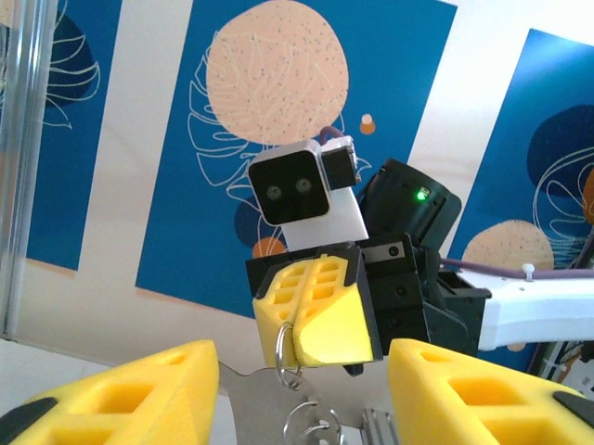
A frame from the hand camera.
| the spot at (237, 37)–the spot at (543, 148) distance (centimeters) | 55 |
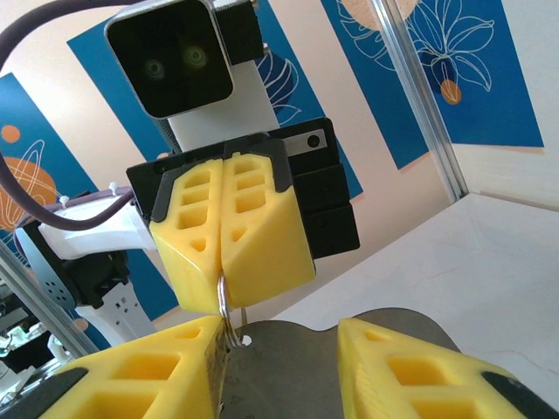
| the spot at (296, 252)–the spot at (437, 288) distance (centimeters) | 62 |
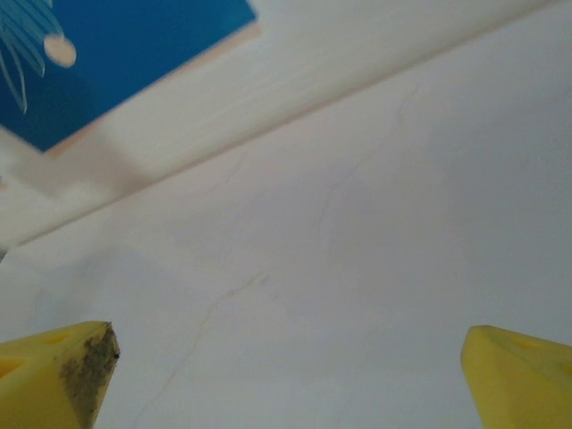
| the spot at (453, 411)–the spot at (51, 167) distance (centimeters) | 64 |
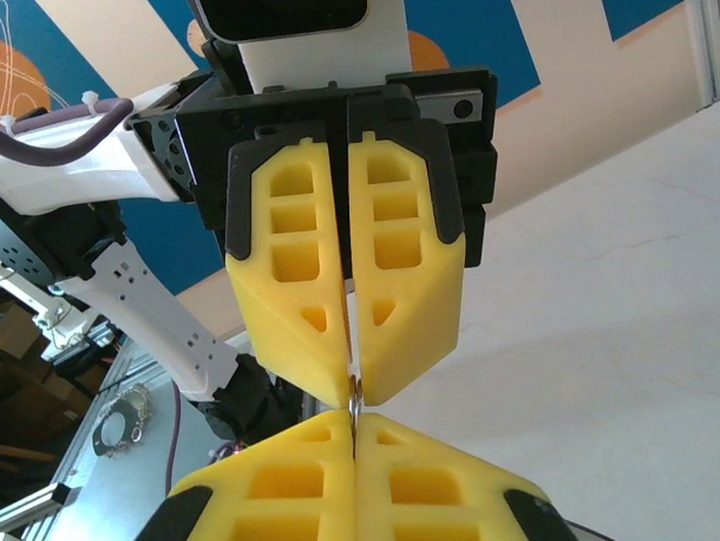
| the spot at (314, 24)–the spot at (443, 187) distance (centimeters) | 6 |
